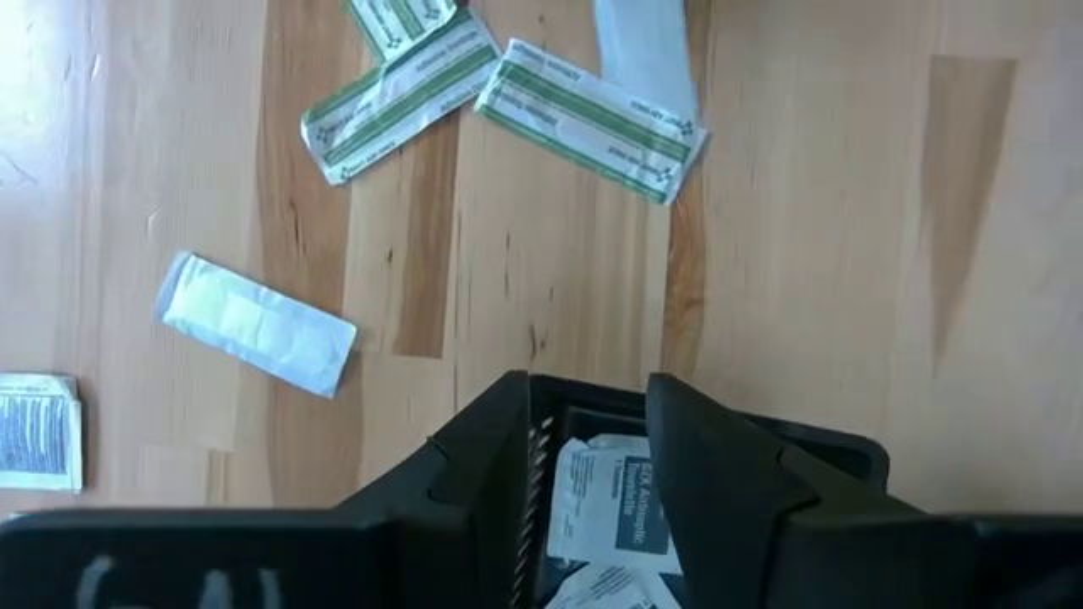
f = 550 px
The straight-line distance between the thin white packet near (x=273, y=330) and the green-striped packet near (x=603, y=127) is 16.1 centimetres.
A ruler laid along the green-striped packet near (x=603, y=127) would read about 8.8 centimetres.
Width-wise, the green-striped packet near (x=603, y=127) comes in at 3.3 centimetres.
The physical width of the thin white packet near (x=273, y=330) comes out to 3.2 centimetres.
